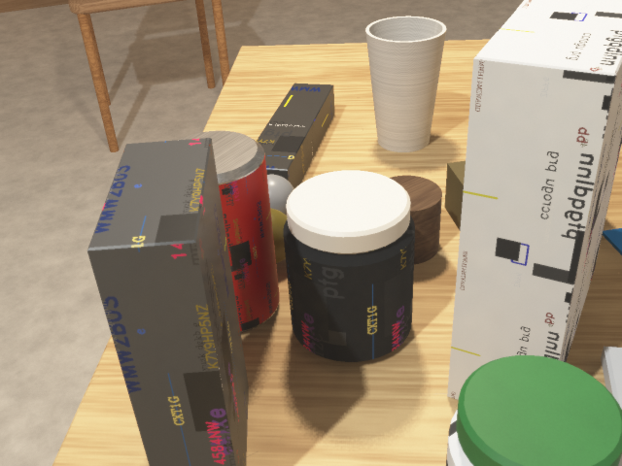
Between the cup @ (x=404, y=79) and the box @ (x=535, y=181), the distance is 32.6cm.
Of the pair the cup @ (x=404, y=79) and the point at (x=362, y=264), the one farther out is the cup @ (x=404, y=79).
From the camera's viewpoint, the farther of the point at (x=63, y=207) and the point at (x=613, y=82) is the point at (x=63, y=207).
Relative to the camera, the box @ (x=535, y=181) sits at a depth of 31.3cm.
